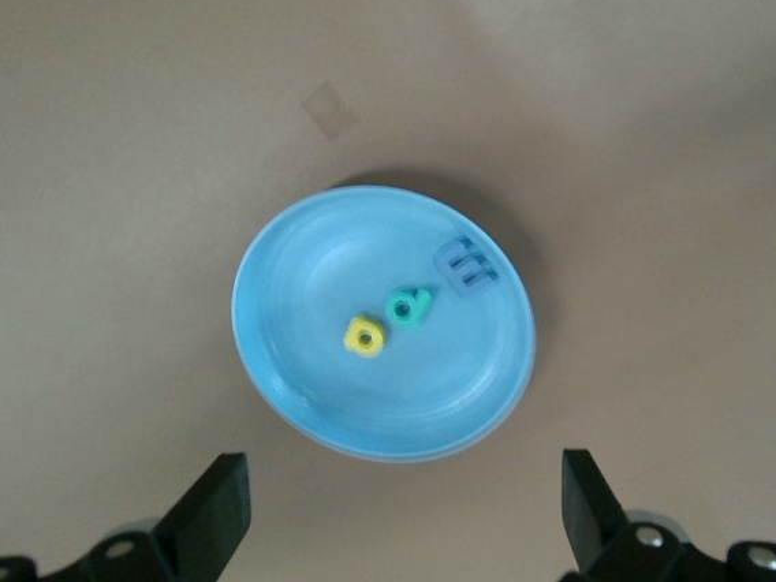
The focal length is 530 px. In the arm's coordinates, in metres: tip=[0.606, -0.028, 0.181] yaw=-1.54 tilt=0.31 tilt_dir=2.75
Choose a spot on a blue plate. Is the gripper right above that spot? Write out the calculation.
Blue plate: at (308, 336)
Spot straight below the gripper: (461, 255)
Offset right in the picture ≈ -0.107 m
Offset up in the picture ≈ -0.064 m
Picture right, in the arm's axes = (cos(yaw), sin(yaw)) = (cos(-1.54), sin(-1.54)) = (0.031, -1.000)
Picture up, in the arm's axes = (-sin(yaw), cos(yaw)) = (1.000, 0.031)
Move = offset right * picture right + offset up * picture up = -0.107 * (0.031, -1.000) + (-0.064) * (1.000, 0.031) = (-0.067, 0.105) m
Target = tip + move = (0.606, -0.028) + (-0.067, 0.105) = (0.539, 0.077) m
Length of the move = sqrt((-0.067)^2 + 0.105^2) = 0.125 m
Lined up (within 0.02 m)? 0.125 >= 0.02, so no
